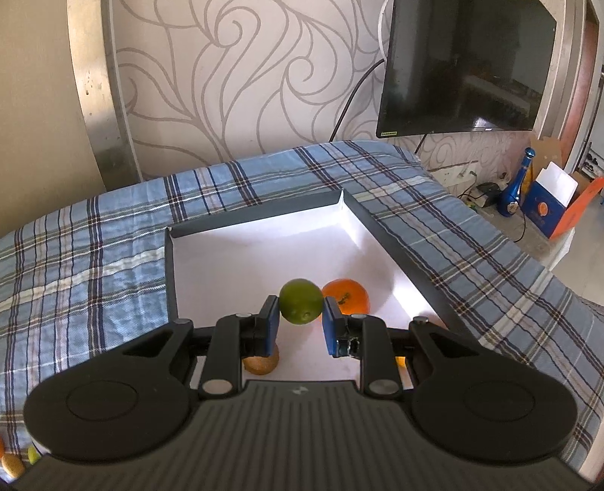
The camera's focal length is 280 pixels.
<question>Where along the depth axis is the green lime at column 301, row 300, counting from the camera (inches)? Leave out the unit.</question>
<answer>5.7</answer>
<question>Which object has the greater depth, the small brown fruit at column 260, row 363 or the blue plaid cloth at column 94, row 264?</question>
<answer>blue plaid cloth</answer>
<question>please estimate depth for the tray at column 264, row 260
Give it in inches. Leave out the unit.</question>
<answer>9.7</answer>
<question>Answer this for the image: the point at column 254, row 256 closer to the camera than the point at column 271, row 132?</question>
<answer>Yep.</answer>
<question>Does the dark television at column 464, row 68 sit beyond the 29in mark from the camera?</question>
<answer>Nope.</answer>
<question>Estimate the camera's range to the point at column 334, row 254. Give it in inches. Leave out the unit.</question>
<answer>10.0</answer>
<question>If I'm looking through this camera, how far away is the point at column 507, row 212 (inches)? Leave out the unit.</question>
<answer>37.0</answer>
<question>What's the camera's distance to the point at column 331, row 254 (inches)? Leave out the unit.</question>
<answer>10.0</answer>
